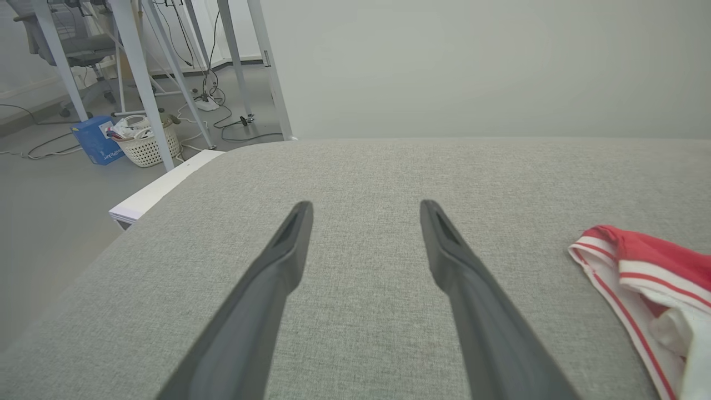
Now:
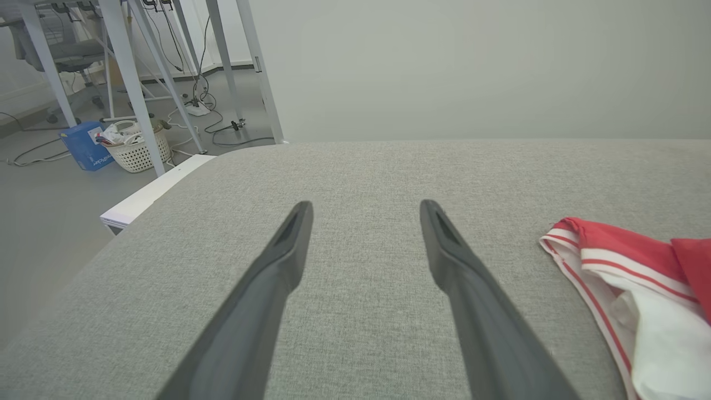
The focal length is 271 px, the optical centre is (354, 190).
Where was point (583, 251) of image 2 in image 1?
[621, 263]
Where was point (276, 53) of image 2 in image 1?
[285, 47]
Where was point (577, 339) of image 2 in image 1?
[612, 361]
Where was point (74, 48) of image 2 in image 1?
[86, 43]
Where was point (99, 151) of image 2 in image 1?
[110, 146]
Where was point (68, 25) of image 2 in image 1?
[79, 19]
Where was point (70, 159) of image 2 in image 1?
[81, 153]
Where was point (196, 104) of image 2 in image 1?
[206, 99]
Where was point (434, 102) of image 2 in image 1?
[447, 98]
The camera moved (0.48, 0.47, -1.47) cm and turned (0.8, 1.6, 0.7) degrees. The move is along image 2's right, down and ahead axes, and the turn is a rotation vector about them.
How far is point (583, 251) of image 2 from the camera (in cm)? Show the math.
In image 1: (621, 263)
Lens distortion: too large to triangulate
Estimated depth ≈ 18.7 cm
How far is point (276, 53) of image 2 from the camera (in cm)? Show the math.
In image 1: (285, 47)
Lens distortion: small
Corrected for the turn = (285, 47) rotated by (-0.8, -1.6, -0.7) degrees = (276, 52)
Parallax in y = 52 - 53 = -1 px, too small to triangulate
Estimated depth ≈ 60.3 cm
